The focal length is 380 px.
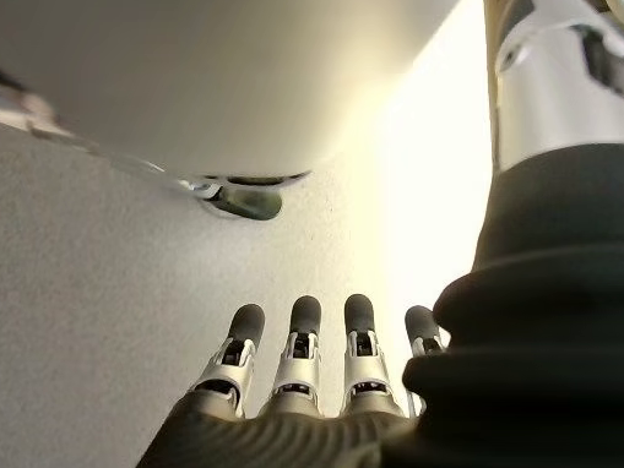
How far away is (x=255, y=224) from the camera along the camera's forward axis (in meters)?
0.59

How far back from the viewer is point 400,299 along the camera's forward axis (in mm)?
610

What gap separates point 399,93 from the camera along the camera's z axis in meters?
0.58

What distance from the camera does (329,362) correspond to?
1.989 feet

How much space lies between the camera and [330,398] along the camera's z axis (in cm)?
61.2

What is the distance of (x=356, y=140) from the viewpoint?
1.908ft

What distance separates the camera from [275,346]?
60.5cm
